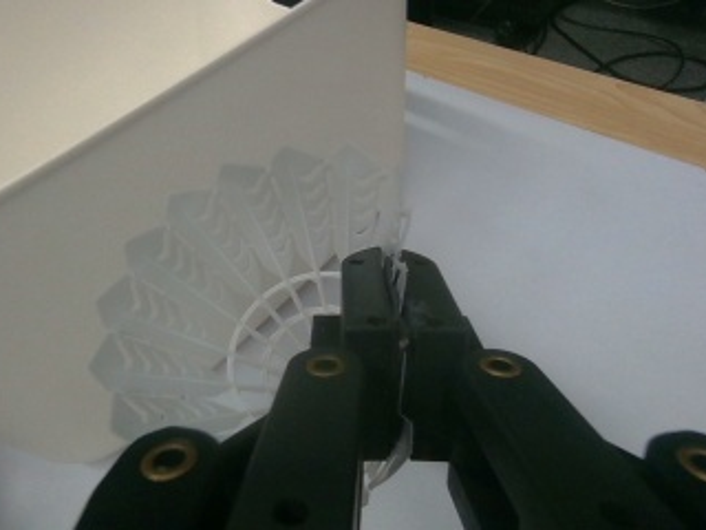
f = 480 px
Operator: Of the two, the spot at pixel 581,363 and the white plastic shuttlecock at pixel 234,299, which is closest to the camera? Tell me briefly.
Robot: The closer one is the white plastic shuttlecock at pixel 234,299.
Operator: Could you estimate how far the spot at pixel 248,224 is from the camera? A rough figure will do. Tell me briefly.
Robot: The depth is 18 centimetres.
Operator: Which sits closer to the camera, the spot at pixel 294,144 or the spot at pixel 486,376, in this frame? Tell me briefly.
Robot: Pretty sure it's the spot at pixel 486,376.
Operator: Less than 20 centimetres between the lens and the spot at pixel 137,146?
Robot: Yes
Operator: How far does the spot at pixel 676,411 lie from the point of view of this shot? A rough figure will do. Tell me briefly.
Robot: 21 centimetres or so.
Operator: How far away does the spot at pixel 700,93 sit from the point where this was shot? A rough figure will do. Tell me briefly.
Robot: Close to 127 centimetres.
